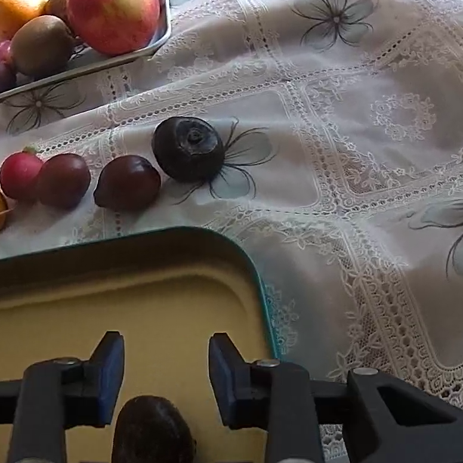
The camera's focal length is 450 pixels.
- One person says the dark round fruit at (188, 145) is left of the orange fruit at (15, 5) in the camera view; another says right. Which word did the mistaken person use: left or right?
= left
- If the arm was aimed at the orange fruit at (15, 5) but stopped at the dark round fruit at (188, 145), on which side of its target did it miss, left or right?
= right
